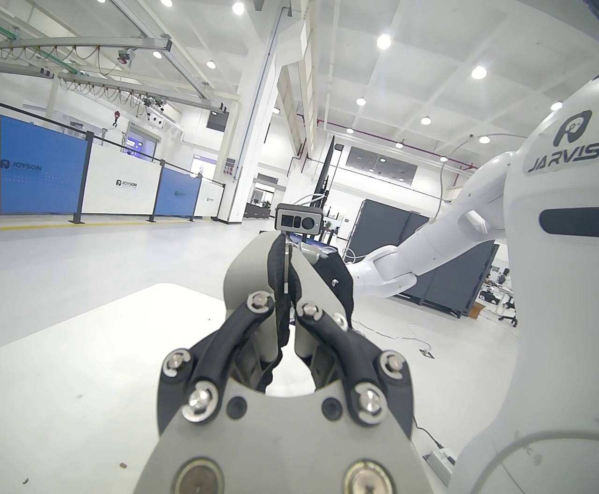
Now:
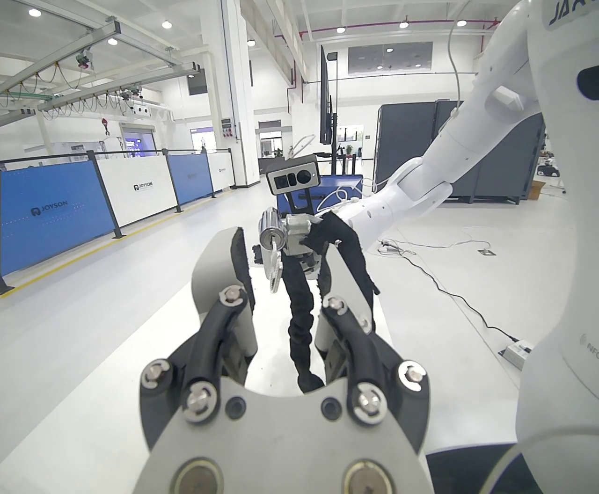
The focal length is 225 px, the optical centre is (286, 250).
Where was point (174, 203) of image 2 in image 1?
[149, 211]
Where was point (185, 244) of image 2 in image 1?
[142, 255]
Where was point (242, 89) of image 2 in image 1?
[255, 141]
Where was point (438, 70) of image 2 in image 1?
[416, 189]
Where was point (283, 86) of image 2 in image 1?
[289, 154]
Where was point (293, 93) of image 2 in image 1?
[296, 162]
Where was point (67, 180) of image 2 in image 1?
[52, 149]
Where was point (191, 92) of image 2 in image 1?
[208, 125]
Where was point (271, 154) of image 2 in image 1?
[259, 204]
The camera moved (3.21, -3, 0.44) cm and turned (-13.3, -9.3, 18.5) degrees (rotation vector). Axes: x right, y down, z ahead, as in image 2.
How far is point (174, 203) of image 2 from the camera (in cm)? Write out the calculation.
Same point in image 1: (149, 211)
Lens distortion: small
With the camera's turn undone = (149, 211) rotated by (13.3, 9.3, -18.5) degrees = (177, 200)
Shift in x = 177 - 174 = 3 px, too small to triangulate
Depth: about 419.0 cm
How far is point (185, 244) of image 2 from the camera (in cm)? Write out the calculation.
Same point in image 1: (142, 255)
Lens distortion: small
With the camera's turn undone = (142, 255) rotated by (13.3, 9.3, -18.5) degrees = (189, 241)
Shift in x = 189 - 185 = 4 px, too small to triangulate
Depth: about 272.9 cm
